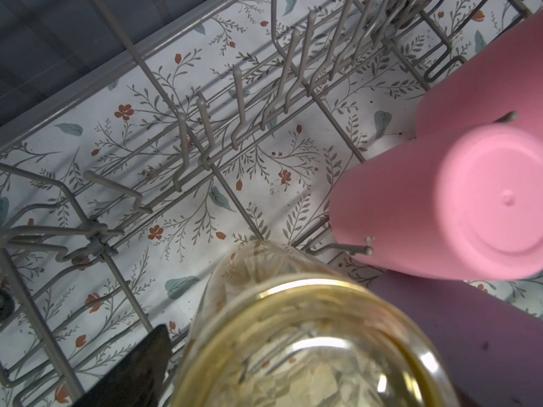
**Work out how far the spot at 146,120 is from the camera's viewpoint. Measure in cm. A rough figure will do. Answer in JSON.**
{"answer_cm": 25}

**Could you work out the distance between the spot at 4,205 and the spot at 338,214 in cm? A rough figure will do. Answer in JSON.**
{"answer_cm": 32}

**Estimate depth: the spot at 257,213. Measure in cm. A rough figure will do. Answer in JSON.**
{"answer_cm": 24}

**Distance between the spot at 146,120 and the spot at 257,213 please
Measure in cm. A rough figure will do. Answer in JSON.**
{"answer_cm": 15}

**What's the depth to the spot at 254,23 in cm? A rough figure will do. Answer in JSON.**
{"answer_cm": 27}

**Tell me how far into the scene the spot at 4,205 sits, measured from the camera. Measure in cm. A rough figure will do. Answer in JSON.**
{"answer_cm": 24}

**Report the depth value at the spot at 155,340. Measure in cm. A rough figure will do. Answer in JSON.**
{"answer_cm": 8}

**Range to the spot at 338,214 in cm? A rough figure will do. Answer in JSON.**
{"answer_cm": 17}

